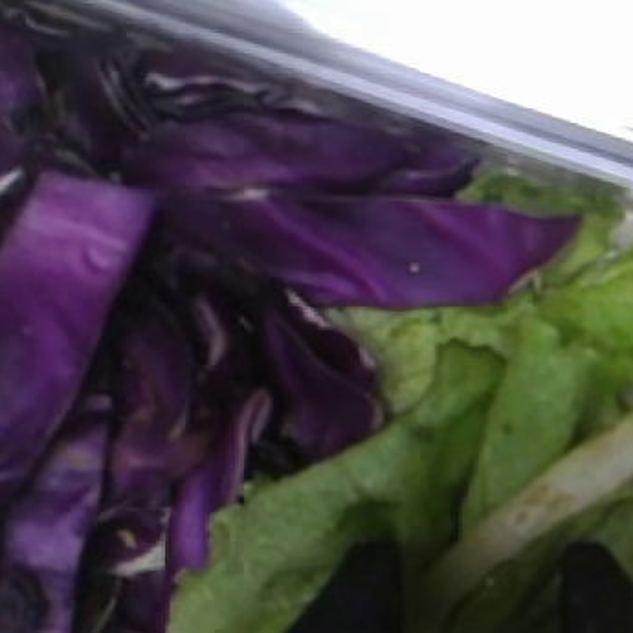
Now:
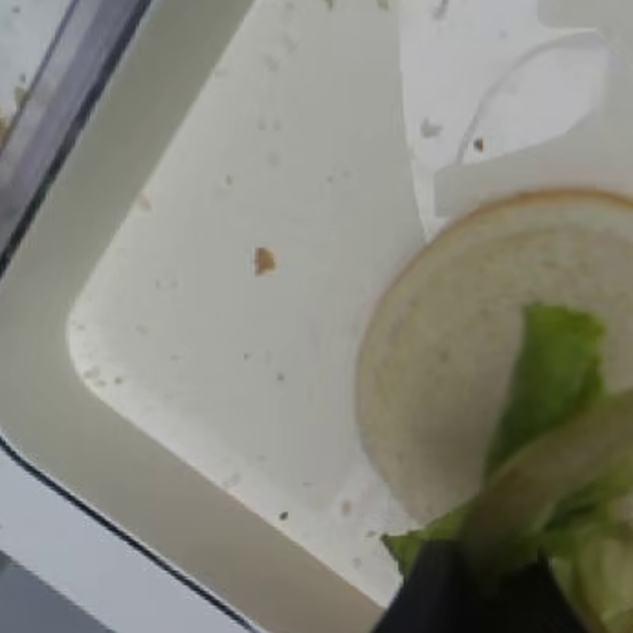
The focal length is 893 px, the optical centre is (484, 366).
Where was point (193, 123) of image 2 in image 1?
out of view
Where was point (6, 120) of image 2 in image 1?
out of view
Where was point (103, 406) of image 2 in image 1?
out of view
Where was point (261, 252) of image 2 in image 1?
out of view
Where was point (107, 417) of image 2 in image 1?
out of view
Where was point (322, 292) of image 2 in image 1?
out of view
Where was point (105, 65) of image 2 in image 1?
out of view
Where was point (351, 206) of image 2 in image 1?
out of view
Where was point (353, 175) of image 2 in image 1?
out of view
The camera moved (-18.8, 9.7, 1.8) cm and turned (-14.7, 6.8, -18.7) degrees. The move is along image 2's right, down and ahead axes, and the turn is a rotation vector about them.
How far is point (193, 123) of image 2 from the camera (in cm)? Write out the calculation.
Same point in image 1: out of view, so can't triangulate
Estimated depth: about 20.3 cm
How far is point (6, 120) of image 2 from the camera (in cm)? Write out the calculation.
Same point in image 1: out of view, so can't triangulate
Estimated depth: about 21.4 cm
